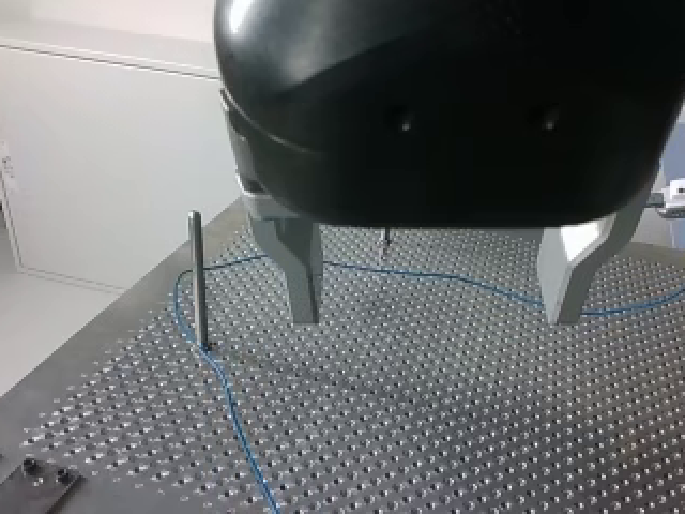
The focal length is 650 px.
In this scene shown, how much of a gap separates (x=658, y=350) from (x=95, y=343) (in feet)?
2.053

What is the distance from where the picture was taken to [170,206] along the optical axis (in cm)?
180.7

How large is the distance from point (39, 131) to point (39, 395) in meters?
1.382

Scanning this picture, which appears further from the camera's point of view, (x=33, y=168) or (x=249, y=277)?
(x=33, y=168)

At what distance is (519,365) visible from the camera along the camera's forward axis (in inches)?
27.45

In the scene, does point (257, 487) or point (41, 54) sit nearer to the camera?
point (257, 487)

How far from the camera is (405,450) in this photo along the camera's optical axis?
57.8 centimetres

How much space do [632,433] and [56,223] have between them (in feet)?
5.758

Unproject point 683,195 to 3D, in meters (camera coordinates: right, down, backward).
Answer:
(0.358, -0.064, -0.665)

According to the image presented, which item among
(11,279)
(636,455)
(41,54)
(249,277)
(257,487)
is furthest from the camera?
(11,279)

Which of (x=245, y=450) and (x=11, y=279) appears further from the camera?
(x=11, y=279)

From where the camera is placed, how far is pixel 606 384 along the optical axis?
67.6cm

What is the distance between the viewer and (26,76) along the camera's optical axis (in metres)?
1.740

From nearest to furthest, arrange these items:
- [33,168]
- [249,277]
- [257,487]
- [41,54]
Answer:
[257,487] < [249,277] < [41,54] < [33,168]

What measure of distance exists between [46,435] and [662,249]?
0.860m

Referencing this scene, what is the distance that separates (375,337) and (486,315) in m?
0.149

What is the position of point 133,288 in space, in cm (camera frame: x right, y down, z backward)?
(-24.6, 3.7, -79.0)

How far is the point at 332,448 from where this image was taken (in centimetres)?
57.6

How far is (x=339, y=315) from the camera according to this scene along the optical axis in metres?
0.763

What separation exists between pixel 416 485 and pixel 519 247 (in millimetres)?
498

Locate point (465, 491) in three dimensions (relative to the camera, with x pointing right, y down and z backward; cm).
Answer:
(10.4, 19.8, -53.9)

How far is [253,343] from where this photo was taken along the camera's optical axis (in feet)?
2.319

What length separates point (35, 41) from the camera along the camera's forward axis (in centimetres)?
171.6
